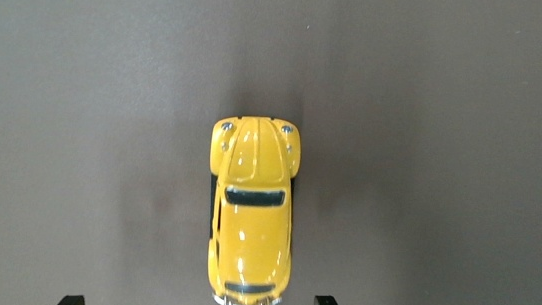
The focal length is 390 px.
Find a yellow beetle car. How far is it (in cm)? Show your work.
Position in the image: (256, 151)
Edges: (211, 212), (291, 214)
Apparent size = √((291 - 211)² + (214 - 212)²) = 80 px
Actual size ≈ 4.2 cm
Distance from the camera = focal length × actual size / apparent size = 390 × 4.2 / 80 = 20.5 cm
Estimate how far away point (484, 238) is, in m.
0.222
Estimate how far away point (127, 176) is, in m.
0.218
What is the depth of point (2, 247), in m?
0.226
